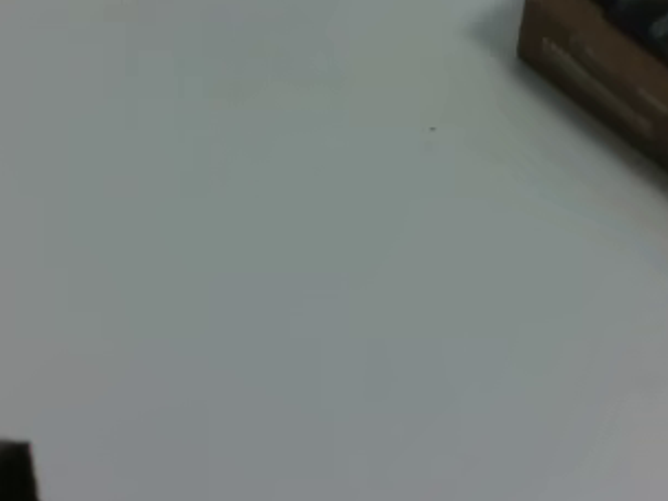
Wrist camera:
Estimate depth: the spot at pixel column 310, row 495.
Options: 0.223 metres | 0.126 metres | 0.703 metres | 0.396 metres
0.396 metres
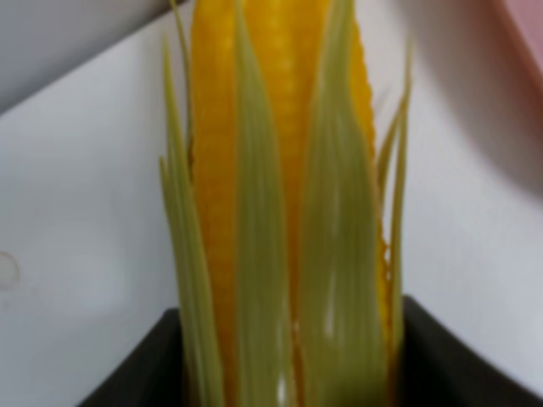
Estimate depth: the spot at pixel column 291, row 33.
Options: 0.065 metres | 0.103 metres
0.103 metres
